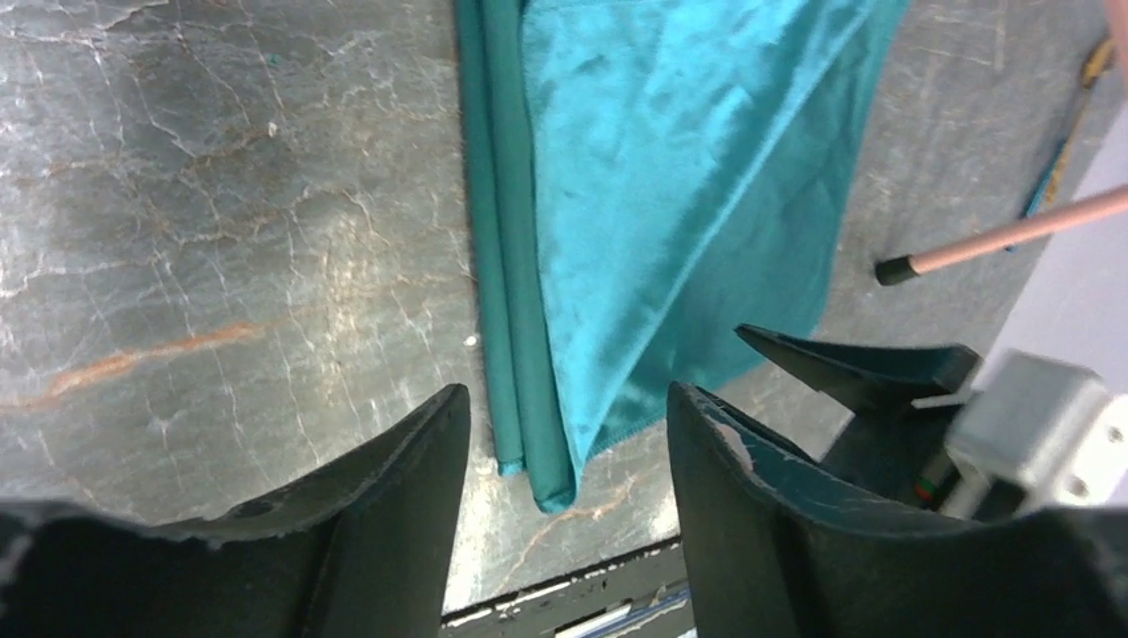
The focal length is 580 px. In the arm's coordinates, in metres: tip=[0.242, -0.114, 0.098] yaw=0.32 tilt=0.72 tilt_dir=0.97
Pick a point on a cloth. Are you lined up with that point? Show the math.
Cloth: at (668, 113)
Spot straight below the gripper: (428, 282)
Offset right in the picture ≈ 0.113 m
Offset up in the picture ≈ 0.052 m
Picture right, in the arm's axes = (cos(yaw), sin(yaw)) = (cos(0.32), sin(0.32)) = (0.949, 0.315)
Picture up, in the arm's axes = (-sin(yaw), cos(yaw)) = (-0.315, 0.949)
Move = offset right × picture right + offset up × picture up = 0.113 × (0.949, 0.315) + 0.052 × (-0.315, 0.949) = (0.091, 0.085) m
Target = tip + move = (0.242, -0.114) + (0.091, 0.085) = (0.333, -0.029) m
Distance to move = √(0.091² + 0.085²) = 0.125 m
Lined up (within 0.02 m)? 0.125 ≥ 0.02, so no
